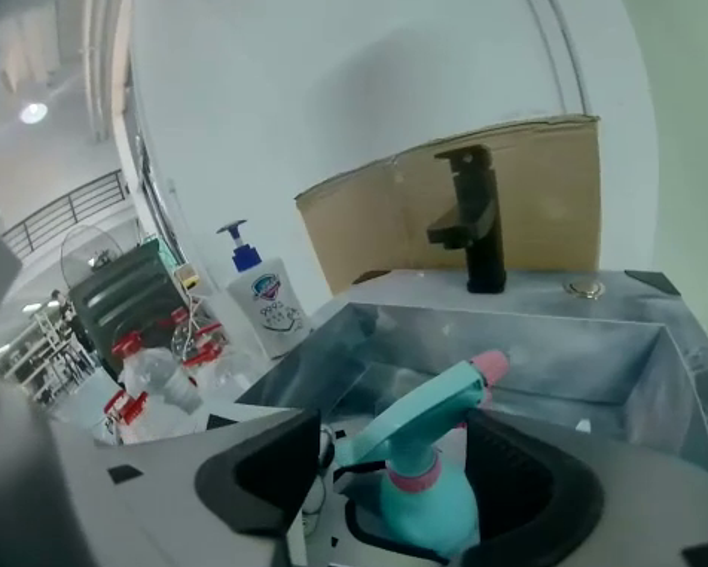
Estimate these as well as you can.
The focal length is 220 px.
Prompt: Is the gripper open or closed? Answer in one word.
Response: Open

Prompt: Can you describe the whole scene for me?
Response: A gripper is at a grey sink with a black faucet, and a teal spray bottle with pink parts is between its black jaws. A piece of cardboard leans on the white wall behind the faucet, and a white pump bottle with a blue top stands beside the sink. On the left are clear plastic containers with red caps, and a railing is visible farther back.

Prompt: Is point column 479, row 168 at a shallower depth than point column 417, row 350?
Response: Yes

Prompt: please estimate depth for the black faucet at column 475, row 222
Use centimetres. Tell me briefly.
Response: Close to 14.3 centimeters.

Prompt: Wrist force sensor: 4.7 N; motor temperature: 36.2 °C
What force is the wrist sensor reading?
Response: 4.7 N

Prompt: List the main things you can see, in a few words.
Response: Spray bottle, sink, faucet, cardboard, pump bottle, red-capped containers

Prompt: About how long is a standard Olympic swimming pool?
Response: 50 metres

Prompt: How far away does the cardboard sheet at column 368, row 213 sit from the point where this was shot? Use centimetres. Answer in a sentence.
Response: It's 45.1 centimeters away.

Prompt: How far off is point column 539, row 179 from whoever took this picture? Use centimetres. Answer in a sentence.
Response: It's roughly 23.0 centimeters from the lens.

